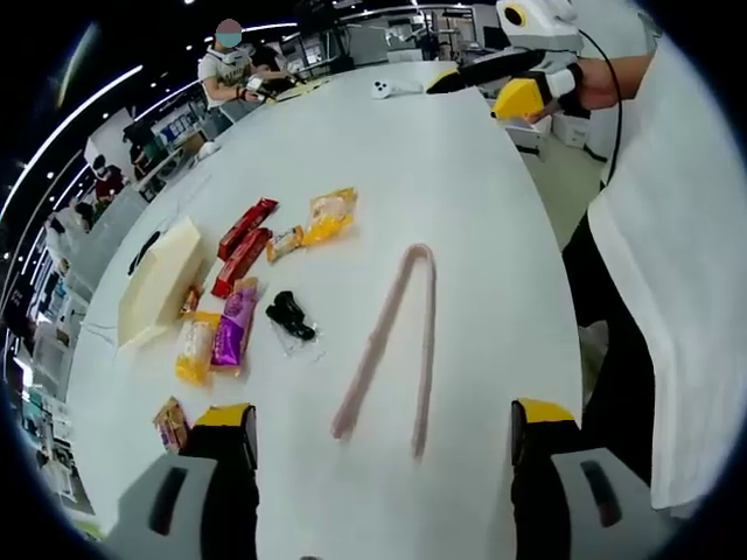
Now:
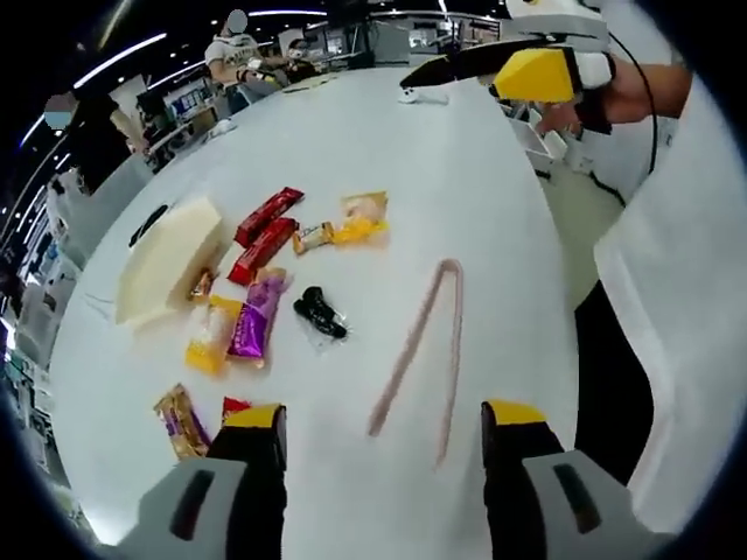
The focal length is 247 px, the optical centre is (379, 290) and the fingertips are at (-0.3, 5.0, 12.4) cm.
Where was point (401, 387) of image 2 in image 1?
[373, 382]
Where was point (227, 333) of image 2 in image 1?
[209, 344]
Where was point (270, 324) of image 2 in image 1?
[247, 333]
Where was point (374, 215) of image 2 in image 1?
[340, 212]
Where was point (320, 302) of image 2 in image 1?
[290, 306]
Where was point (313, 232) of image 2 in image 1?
[284, 238]
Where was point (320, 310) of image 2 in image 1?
[290, 314]
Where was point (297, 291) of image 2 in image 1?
[269, 297]
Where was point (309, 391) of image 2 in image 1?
[282, 394]
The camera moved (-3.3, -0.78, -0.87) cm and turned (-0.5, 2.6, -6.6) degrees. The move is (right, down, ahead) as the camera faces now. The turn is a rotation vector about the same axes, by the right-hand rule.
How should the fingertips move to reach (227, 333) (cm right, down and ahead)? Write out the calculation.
Match in image 1: (209, 344)
Lens distortion: too large to triangulate
Estimated depth ≈ 17.2 cm
Right of the camera ≈ -12.5 cm
Down from the camera ≈ 3.5 cm
Offset = (right, down, depth) - fingertips = (-12.5, 3.5, 17.2) - (-0.3, 5.0, 12.4) = (-12.2, -1.5, 4.8) cm
Is that point where the fingertips would close? no
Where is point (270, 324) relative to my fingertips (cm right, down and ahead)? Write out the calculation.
Match in image 1: (247, 333)
Lens distortion: too large to triangulate
Estimated depth ≈ 18.6 cm
Right of the camera ≈ -8.9 cm
Down from the camera ≈ 2.8 cm
Offset = (right, down, depth) - fingertips = (-8.9, 2.8, 18.6) - (-0.3, 5.0, 12.4) = (-8.6, -2.2, 6.2) cm
Is that point where the fingertips would close? no
